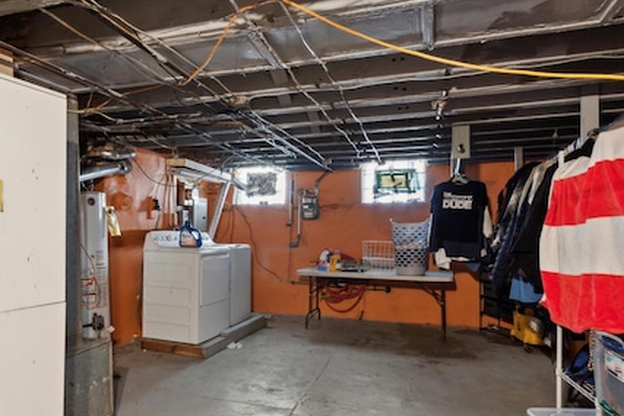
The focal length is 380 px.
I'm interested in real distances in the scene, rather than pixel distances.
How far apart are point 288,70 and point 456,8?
89 centimetres

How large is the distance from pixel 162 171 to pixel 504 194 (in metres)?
4.01

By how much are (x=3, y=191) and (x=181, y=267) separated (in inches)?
108

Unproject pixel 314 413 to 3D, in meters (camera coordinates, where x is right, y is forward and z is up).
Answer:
(0.00, 2.81, -1.53)

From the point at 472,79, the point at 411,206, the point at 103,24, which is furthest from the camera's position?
the point at 411,206

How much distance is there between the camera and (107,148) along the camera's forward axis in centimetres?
362

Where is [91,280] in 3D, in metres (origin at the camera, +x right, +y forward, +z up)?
(-1.80, 2.92, -0.59)

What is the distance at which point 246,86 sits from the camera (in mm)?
2664

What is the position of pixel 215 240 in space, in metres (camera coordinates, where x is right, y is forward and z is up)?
(-1.62, 6.15, -0.53)

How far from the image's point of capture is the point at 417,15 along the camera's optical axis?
1821 mm

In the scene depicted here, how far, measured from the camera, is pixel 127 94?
8.98ft

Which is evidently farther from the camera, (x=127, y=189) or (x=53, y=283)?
(x=127, y=189)

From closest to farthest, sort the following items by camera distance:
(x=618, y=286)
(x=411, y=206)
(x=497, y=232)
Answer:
(x=618, y=286) → (x=497, y=232) → (x=411, y=206)

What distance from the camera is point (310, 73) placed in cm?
253

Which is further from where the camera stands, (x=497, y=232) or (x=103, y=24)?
(x=497, y=232)

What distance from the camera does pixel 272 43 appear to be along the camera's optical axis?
2.04m

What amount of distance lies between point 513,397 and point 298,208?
3609 mm

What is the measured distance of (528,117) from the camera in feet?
11.0

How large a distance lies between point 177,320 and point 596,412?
11.5 ft

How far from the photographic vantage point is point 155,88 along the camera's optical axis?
2850 millimetres

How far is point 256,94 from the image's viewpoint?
104 inches

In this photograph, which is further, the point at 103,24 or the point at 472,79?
the point at 472,79

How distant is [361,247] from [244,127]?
10.1 ft
